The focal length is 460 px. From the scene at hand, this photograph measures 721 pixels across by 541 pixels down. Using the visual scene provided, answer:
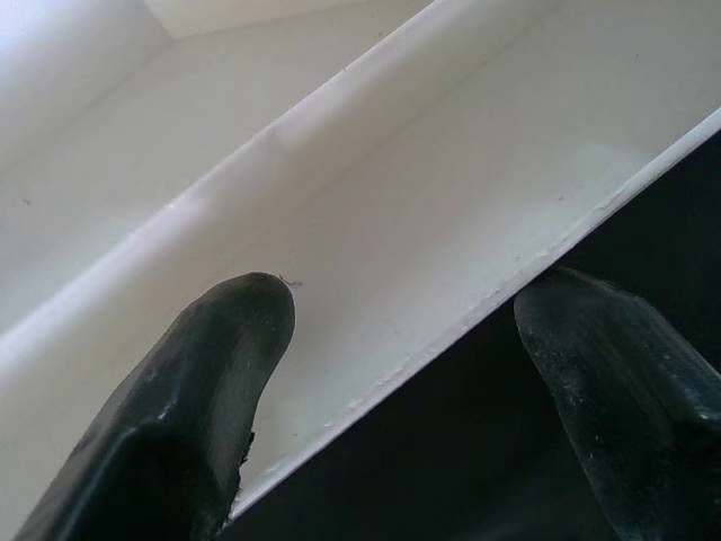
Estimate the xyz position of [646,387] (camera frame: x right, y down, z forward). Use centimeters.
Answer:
(3.9, 1.6, 6.3)

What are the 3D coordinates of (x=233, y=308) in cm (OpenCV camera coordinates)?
(-2.2, 0.6, 7.6)

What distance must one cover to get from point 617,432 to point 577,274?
0.028m

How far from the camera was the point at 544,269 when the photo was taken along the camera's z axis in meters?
0.089

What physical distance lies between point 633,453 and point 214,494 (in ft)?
0.196

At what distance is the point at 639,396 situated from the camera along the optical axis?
64 millimetres

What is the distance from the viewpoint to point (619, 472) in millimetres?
67

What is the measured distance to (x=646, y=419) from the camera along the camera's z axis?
0.063 m

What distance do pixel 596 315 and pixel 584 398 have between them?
0.014 m

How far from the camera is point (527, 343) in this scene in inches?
3.65

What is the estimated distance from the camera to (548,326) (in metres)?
0.085

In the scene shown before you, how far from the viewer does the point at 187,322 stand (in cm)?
7.0

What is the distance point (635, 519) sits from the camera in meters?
0.064

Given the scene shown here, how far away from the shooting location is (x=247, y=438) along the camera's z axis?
0.258 ft

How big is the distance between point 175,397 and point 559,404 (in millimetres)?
65

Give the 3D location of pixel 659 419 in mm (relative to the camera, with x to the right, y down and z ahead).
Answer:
(40, 20, 61)
